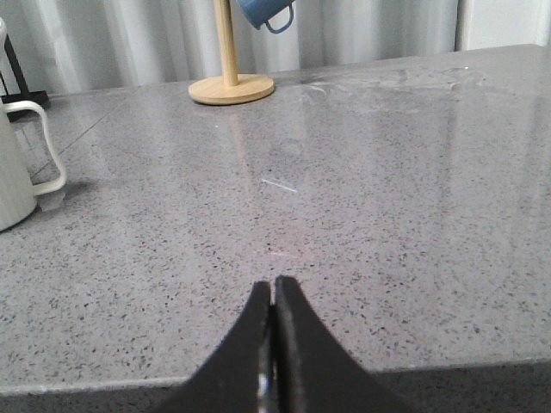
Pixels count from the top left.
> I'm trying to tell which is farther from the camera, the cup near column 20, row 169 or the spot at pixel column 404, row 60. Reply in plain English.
Comparing the spot at pixel column 404, row 60 and the cup near column 20, row 169, the more distant object is the spot at pixel column 404, row 60.
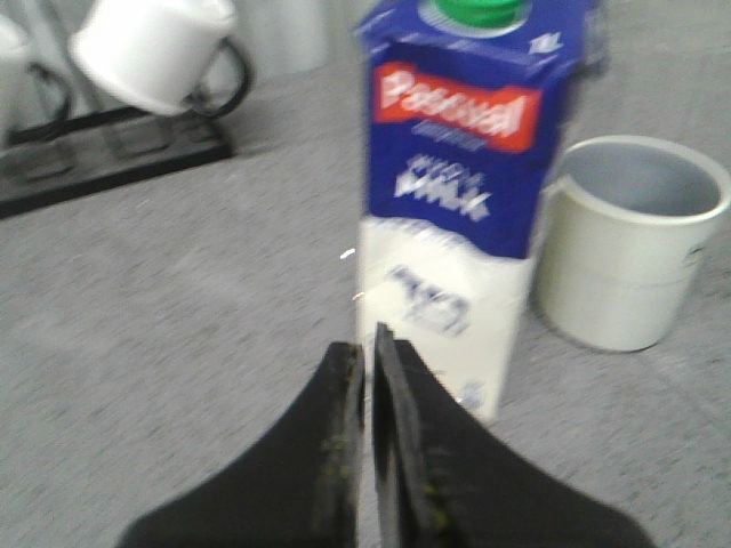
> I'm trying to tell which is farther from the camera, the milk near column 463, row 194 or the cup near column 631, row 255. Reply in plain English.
Comparing the cup near column 631, row 255 and the milk near column 463, row 194, the more distant object is the cup.
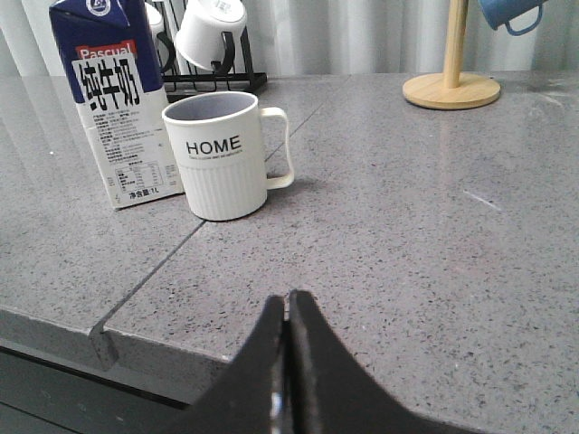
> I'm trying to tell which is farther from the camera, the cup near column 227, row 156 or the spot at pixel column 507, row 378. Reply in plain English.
Comparing the spot at pixel column 507, row 378 and the cup near column 227, row 156, the more distant object is the cup near column 227, row 156.
